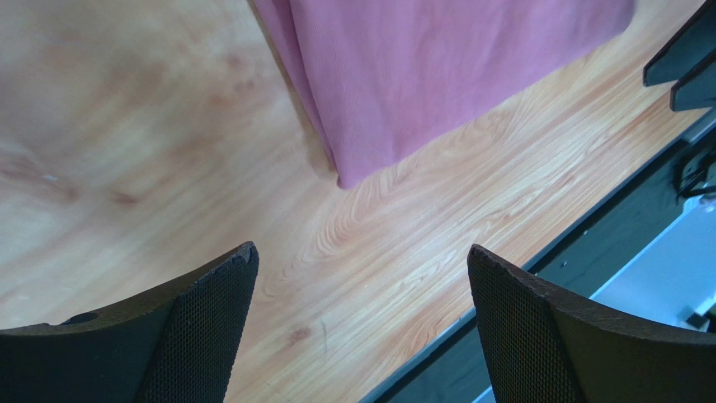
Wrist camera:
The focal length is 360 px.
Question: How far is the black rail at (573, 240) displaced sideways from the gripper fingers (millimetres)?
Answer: Roughly 213 mm right for the black rail at (573, 240).

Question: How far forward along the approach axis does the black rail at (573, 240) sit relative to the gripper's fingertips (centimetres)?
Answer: The black rail at (573, 240): 12.8 cm.

